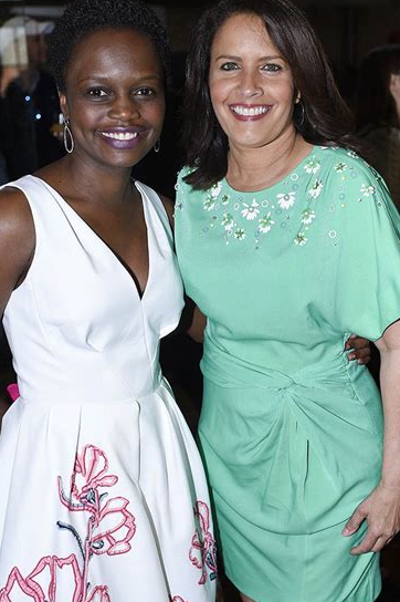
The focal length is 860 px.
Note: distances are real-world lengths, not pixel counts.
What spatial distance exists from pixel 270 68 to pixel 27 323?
2.18ft

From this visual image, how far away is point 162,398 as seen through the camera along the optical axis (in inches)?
67.3

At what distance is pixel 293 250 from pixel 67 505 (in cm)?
62

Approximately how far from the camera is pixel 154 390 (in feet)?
5.56

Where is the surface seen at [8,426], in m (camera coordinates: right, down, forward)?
(-0.37, 0.24, 1.63)

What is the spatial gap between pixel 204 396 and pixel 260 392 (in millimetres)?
194

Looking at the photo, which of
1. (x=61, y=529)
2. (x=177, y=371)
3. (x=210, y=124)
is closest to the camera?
(x=61, y=529)

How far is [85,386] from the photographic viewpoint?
1579 mm

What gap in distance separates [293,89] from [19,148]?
1.91 meters

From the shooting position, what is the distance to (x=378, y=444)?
5.56ft

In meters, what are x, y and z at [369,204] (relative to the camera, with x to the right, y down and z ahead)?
(0.30, -0.17, 1.52)

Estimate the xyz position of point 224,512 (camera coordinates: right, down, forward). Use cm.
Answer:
(5, 45, 181)

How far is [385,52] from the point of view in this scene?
336 cm

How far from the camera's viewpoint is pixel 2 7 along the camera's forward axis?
10.7 ft

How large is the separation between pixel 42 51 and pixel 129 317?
2017 millimetres

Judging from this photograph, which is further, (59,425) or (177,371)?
(177,371)

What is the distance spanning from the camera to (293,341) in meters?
1.64

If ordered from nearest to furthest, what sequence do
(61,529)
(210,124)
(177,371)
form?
1. (61,529)
2. (210,124)
3. (177,371)

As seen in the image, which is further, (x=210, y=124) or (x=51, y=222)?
(x=210, y=124)

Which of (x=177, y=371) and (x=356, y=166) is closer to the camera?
(x=356, y=166)

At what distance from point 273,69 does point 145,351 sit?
591 millimetres

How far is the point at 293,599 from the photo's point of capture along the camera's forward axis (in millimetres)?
1722

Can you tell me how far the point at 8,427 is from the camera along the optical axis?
1625mm
